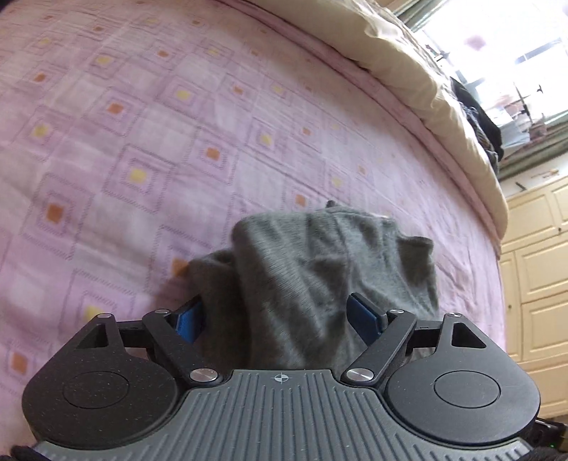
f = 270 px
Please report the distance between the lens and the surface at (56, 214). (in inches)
4.3 in.
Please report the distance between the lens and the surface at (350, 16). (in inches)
12.0 in.
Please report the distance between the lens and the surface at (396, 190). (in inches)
13.2 in.
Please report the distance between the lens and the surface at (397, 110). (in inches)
17.6 in.
